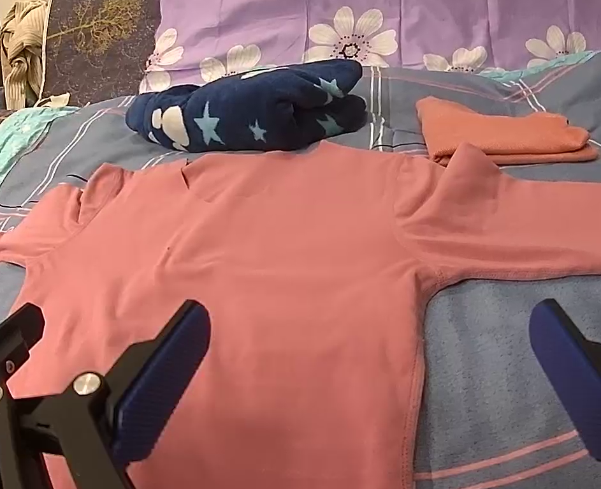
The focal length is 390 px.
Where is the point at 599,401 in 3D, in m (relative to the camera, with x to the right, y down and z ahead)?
(0.063, 0.038, 0.062)

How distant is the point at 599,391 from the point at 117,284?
1.163ft

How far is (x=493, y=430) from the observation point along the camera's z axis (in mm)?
178

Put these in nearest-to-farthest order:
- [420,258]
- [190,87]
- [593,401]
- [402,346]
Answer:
1. [593,401]
2. [402,346]
3. [420,258]
4. [190,87]

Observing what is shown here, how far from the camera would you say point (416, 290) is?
25.9 cm

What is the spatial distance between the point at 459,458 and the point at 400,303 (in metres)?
0.114

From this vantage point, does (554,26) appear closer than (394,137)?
No

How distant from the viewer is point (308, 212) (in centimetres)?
34.7

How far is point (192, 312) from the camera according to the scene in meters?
0.113

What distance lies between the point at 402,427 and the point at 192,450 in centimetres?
11.9

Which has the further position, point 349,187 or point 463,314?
point 349,187

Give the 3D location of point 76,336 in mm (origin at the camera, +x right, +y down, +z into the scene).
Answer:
(-191, 82, 285)

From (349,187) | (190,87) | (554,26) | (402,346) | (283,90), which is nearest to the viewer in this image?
(402,346)

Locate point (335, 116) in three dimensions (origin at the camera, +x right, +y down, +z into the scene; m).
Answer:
(0.045, -0.172, 0.504)

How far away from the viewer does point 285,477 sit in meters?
0.183

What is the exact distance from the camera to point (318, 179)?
1.266 feet

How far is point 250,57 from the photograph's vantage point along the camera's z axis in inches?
37.25

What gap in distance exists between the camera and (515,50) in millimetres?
813

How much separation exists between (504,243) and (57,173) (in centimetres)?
71.4

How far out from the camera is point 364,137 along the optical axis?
47.3cm

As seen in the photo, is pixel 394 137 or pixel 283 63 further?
pixel 283 63

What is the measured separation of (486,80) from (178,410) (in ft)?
2.513

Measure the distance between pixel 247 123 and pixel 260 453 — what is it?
36.4 centimetres
